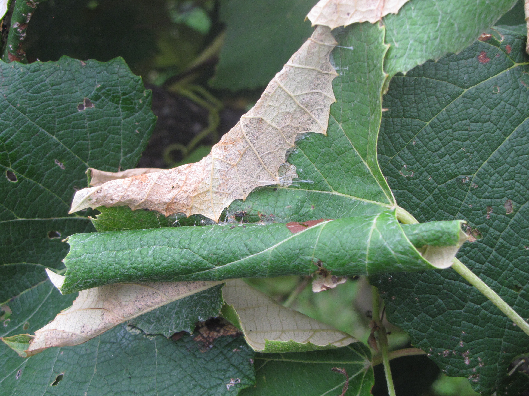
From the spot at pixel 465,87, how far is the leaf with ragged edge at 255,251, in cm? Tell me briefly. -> Around 7.9cm.
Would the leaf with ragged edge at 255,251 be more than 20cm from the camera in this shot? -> no
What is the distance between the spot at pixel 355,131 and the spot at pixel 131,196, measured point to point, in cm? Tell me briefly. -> Roughly 6.6cm.
